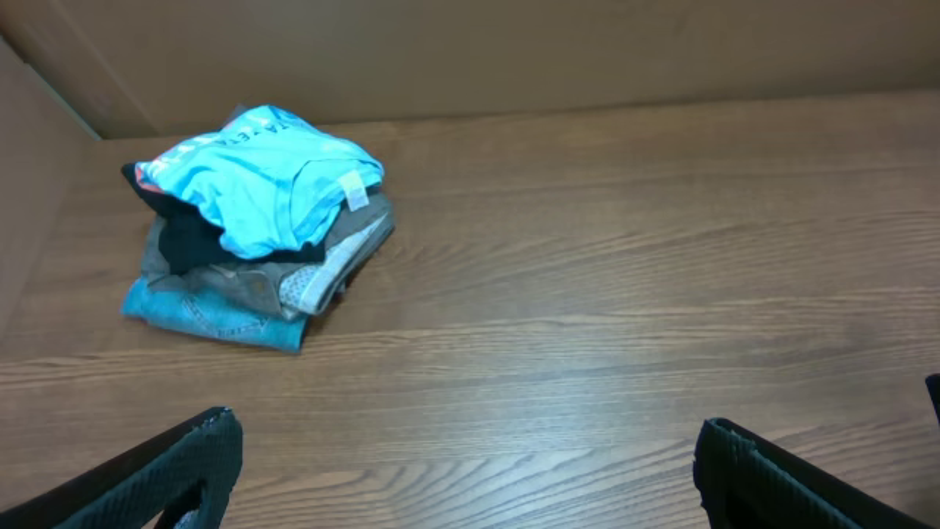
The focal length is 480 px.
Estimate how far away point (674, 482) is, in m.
0.514
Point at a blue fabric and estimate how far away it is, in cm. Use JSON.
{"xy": [256, 171], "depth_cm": 53.2}
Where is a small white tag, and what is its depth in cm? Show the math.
Pixel: (357, 199)
Endpoints: (348, 174), (360, 207)
Size in pixels = sqrt((360 - 348)^2 + (207 - 174)^2) = 35 px
True size ≈ 4.3 cm
Depth = focal length * true size / size in pixels = 480 * 4.3 / 35 = 59.0 cm
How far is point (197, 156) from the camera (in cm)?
51.2
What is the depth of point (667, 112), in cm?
80.4
